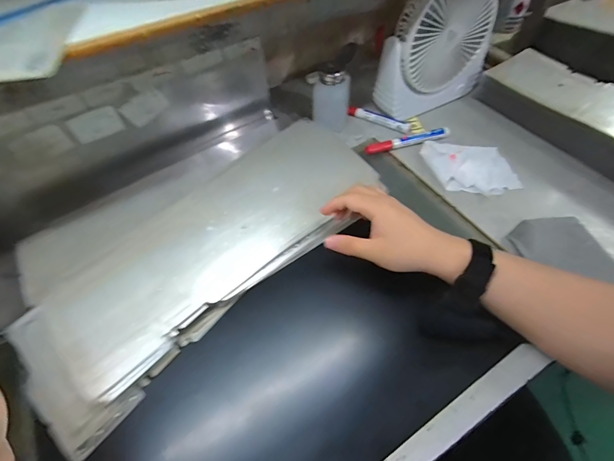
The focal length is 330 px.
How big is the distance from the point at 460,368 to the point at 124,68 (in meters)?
0.422

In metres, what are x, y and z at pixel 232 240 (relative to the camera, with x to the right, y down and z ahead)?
(-0.092, 0.012, 0.405)

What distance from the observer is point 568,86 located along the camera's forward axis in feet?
1.797

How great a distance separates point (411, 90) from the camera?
1.790 ft

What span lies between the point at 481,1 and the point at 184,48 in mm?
452

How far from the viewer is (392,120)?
1.860 ft

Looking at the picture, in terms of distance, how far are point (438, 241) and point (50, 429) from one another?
0.423 m

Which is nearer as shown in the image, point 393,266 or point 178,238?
point 393,266

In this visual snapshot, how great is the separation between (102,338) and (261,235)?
0.653ft

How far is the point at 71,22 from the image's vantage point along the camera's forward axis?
27.3 centimetres

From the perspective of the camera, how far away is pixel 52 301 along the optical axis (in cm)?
36.6

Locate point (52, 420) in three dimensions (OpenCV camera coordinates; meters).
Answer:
(-0.248, 0.185, 0.323)

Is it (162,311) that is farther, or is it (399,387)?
(162,311)

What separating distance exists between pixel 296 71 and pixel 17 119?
52.4cm

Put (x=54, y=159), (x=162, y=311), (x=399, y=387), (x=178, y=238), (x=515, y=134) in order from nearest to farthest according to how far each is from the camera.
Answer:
(x=399, y=387) → (x=162, y=311) → (x=178, y=238) → (x=54, y=159) → (x=515, y=134)

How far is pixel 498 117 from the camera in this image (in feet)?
1.918

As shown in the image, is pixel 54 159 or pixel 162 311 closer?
pixel 162 311

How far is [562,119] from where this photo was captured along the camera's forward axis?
0.498 meters

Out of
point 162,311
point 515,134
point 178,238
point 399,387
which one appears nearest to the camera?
point 399,387

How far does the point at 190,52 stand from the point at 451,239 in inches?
12.48

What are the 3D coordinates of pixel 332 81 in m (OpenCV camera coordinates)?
(0.040, -0.236, 0.515)

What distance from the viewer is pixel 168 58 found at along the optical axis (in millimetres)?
295

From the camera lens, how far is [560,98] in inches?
22.06
